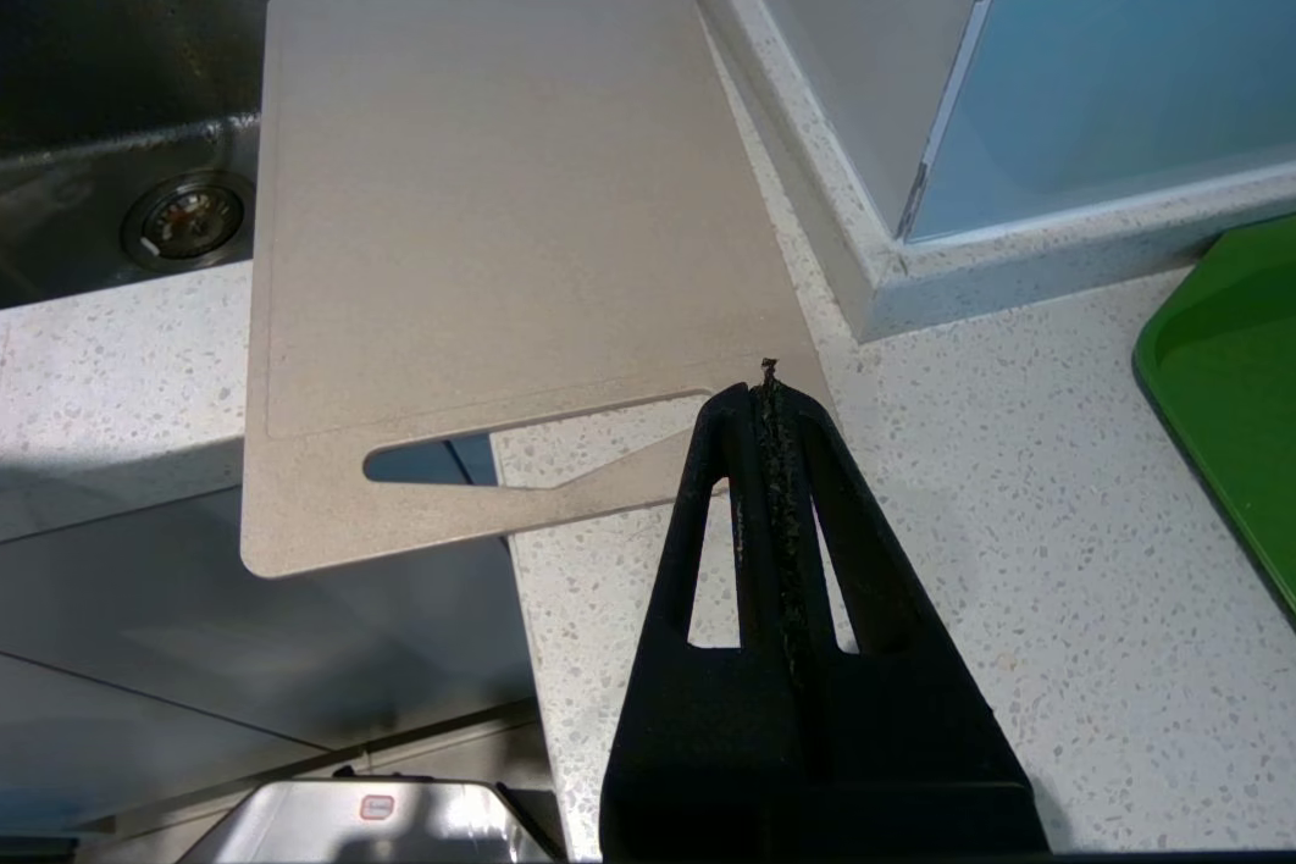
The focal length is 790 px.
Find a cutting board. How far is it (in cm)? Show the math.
Pixel: (487, 216)
Endpoints: (253, 286), (792, 286)
Span in the image = 792 - 253 = 539 px
Real span ~ 25.0 cm
Depth = focal length * real span / span in the image = 790 * 25.0 / 539 = 36.6 cm
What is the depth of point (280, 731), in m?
0.799
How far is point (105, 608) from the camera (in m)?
0.453
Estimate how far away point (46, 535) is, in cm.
36.5
